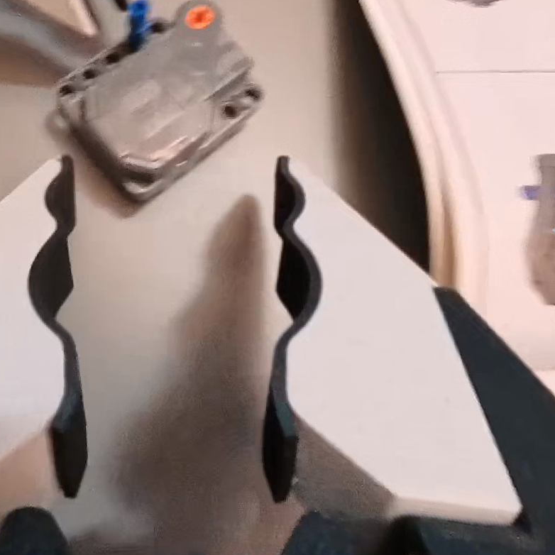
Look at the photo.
distance camera to the blue pin at pixel (138,21) (cm)	14
camera range to the spot at (162,127) (cm)	14
depth at the spot at (226,551) (cm)	15
the spot at (306,522)-the spot at (250,346) closer to camera	spot at (306,522)
